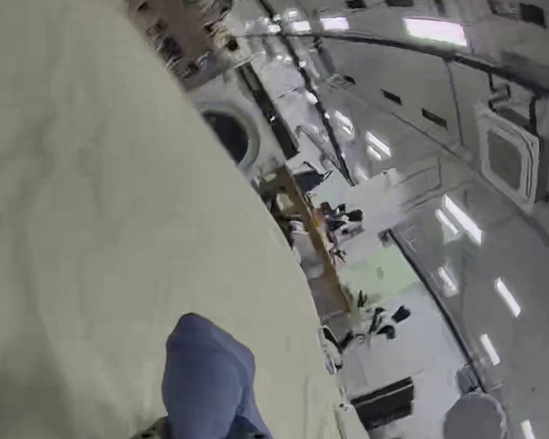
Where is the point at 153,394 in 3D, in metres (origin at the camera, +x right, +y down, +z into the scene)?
(-0.090, 0.133, 0.197)

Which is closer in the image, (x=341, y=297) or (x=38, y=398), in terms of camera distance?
(x=38, y=398)

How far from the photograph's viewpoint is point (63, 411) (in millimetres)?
118

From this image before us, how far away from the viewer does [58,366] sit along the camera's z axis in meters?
0.131

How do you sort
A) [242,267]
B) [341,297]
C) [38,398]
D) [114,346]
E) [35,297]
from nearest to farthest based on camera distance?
[38,398]
[35,297]
[114,346]
[242,267]
[341,297]

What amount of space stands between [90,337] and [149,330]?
74 mm

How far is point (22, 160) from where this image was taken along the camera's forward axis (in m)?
0.177

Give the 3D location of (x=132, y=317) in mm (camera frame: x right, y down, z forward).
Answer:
(-114, 78, 223)

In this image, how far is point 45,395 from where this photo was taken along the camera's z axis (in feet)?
0.370

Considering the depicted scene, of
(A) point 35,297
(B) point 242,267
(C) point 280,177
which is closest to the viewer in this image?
(A) point 35,297

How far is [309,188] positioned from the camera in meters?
2.493

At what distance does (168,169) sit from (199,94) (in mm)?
1103

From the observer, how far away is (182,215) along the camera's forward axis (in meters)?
0.447

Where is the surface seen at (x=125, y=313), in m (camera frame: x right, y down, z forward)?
(-0.117, 0.073, 0.216)

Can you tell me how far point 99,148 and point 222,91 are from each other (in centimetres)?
126.0

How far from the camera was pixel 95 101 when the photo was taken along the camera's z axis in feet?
1.157

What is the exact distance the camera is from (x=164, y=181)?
452mm

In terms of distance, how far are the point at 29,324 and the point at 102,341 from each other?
0.060 meters

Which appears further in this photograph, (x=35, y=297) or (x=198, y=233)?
(x=198, y=233)

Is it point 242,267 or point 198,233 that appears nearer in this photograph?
point 198,233

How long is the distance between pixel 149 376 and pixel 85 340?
6.7cm

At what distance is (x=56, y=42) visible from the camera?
315mm

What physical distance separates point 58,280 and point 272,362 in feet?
1.411
